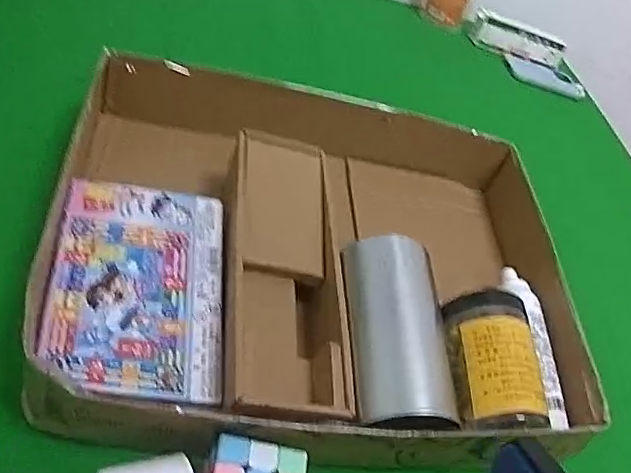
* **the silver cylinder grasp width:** 5.8 centimeters
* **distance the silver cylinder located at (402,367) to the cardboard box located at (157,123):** 33.2 centimeters
